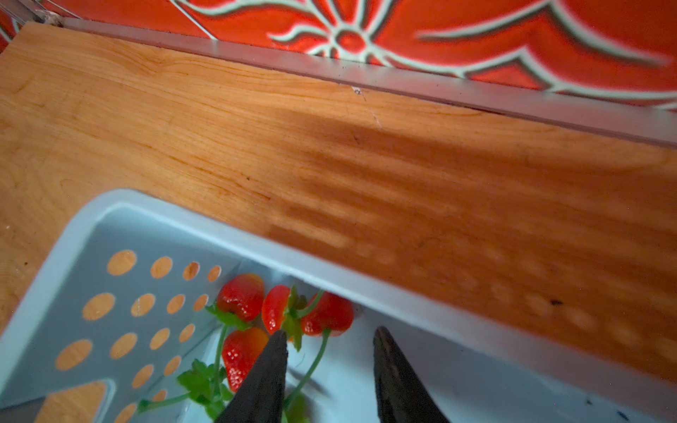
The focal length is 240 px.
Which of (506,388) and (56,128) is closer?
(506,388)

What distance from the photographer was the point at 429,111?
16.4 centimetres

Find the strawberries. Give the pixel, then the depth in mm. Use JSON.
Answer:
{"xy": [242, 296], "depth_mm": 128}

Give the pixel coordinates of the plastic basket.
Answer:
(219,234)

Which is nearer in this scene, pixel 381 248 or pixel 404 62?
pixel 381 248

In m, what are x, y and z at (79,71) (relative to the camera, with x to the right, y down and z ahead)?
(-0.292, -0.146, 0.274)

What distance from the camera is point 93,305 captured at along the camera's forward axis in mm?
84

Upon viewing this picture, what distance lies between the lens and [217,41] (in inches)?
9.98

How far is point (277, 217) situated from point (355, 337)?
3.31 inches

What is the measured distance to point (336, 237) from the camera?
0.486ft

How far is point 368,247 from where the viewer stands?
142mm

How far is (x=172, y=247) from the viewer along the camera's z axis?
0.103 meters

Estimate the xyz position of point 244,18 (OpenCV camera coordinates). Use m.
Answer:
(-0.082, -0.165, 0.223)

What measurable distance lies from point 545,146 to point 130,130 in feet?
1.075

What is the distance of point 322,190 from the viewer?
6.32 inches

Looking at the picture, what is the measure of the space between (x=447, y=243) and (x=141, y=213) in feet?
0.463

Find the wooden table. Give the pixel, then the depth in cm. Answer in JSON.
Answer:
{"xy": [256, 127], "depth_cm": 19.0}

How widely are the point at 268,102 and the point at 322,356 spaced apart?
0.579ft

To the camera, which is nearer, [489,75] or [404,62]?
[489,75]

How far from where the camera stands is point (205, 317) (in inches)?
5.19
